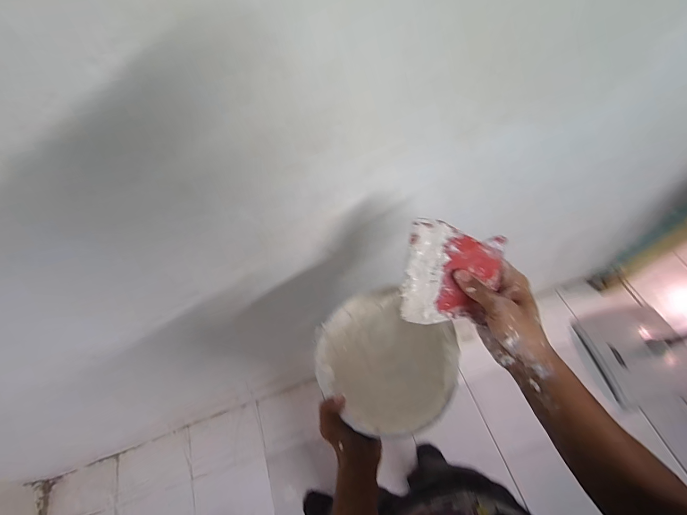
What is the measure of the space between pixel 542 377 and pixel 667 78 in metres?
1.057

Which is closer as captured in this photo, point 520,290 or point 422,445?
point 520,290

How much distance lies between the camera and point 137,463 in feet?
4.069

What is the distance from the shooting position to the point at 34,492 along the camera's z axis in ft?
3.722

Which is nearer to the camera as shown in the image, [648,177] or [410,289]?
[410,289]

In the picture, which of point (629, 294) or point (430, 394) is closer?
point (430, 394)

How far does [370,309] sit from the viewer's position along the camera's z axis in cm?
50.2

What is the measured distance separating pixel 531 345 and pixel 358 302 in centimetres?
22.4

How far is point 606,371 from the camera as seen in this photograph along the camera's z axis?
4.240 feet

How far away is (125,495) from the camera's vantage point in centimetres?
118.6

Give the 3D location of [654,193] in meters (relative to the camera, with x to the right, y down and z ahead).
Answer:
(1.034, -0.212, 1.060)

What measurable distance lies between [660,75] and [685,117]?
0.144 metres

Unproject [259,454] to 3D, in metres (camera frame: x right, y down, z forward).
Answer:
(-0.326, 0.768, 1.240)

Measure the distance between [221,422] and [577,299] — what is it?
1.668 m

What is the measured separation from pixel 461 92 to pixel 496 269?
98.1 cm

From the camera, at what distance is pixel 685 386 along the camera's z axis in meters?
1.338

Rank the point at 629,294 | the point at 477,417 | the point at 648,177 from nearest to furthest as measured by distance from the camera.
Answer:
1. the point at 648,177
2. the point at 477,417
3. the point at 629,294

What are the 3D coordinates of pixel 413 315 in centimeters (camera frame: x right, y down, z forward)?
(8.5, 7.1, 38.9)

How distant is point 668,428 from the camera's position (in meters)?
1.200

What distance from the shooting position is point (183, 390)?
53.83 inches

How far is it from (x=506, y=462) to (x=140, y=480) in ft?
4.524

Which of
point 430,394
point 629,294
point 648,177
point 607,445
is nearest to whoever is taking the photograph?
point 607,445

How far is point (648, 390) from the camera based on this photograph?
4.092 feet
